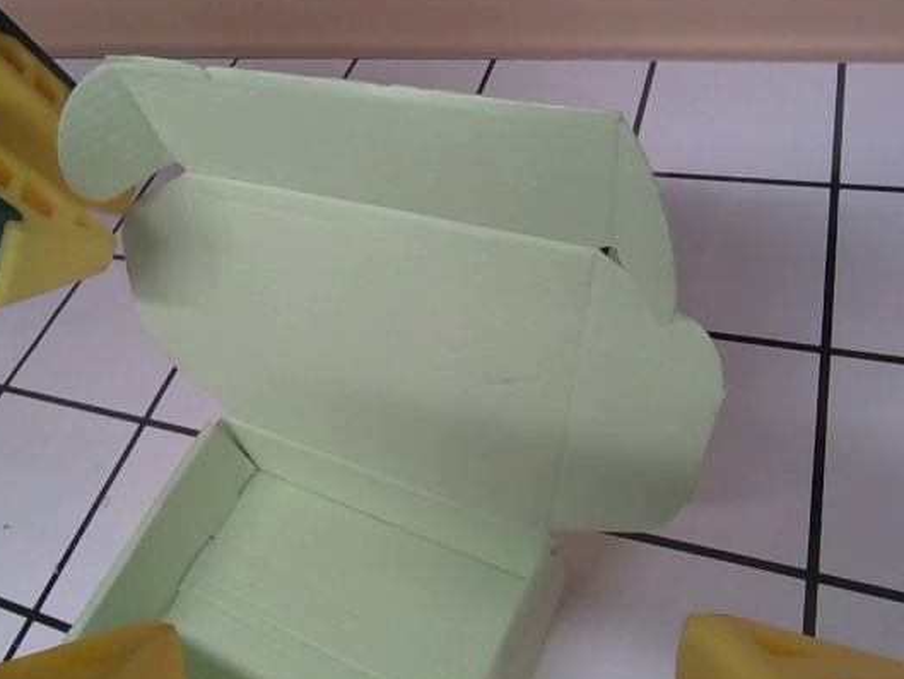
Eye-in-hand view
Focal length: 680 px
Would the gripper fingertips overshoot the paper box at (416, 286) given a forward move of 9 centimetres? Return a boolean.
False
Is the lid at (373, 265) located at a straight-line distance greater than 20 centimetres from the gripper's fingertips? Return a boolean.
False
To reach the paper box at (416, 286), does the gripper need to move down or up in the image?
up
